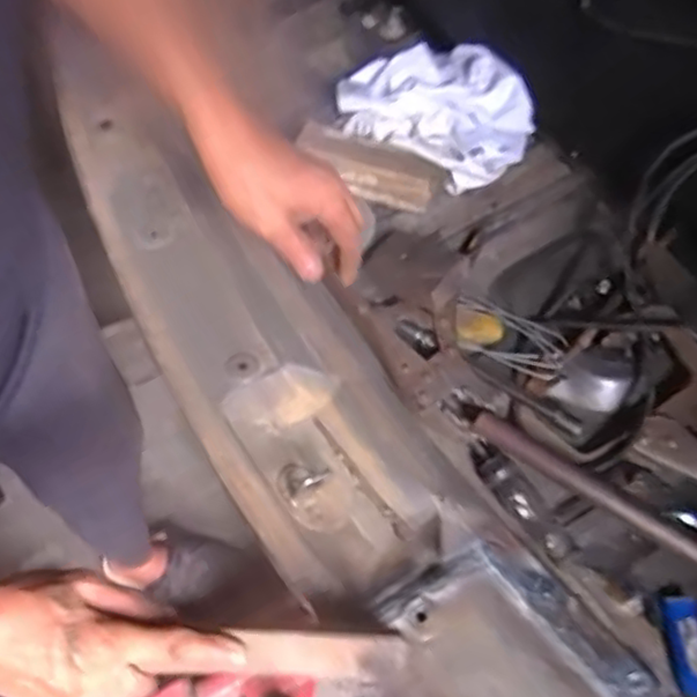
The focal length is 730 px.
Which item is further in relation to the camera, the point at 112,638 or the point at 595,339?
the point at 595,339

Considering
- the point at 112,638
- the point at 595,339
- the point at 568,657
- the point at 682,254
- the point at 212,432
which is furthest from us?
the point at 682,254

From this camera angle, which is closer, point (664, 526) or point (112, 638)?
point (112, 638)

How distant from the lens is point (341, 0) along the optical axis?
942 millimetres

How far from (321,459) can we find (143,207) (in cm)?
31.3

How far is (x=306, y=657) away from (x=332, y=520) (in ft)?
0.458

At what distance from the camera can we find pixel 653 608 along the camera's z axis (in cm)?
56.3

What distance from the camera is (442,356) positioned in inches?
24.96

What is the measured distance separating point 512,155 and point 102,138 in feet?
1.372

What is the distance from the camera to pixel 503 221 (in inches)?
29.79

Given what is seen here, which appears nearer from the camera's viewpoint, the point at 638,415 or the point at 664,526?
the point at 664,526

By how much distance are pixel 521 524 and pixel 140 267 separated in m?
0.404

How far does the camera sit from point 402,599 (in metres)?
0.536

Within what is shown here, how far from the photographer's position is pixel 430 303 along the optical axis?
65.3 cm

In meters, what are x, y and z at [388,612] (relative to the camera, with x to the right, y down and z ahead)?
(0.028, 0.193, 0.527)

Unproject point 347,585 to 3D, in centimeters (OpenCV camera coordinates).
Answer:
(-0.2, 17.8, 53.7)

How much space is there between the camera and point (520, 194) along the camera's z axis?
0.781 m

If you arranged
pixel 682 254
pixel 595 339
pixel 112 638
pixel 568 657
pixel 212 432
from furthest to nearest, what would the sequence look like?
pixel 682 254 → pixel 595 339 → pixel 212 432 → pixel 568 657 → pixel 112 638

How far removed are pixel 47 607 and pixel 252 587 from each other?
83.9cm

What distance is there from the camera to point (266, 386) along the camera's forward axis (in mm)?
622

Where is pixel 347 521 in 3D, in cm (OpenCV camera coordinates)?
(-0.3, 14.2, 58.7)

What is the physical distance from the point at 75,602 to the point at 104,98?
1.856 ft

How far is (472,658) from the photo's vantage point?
0.510 metres
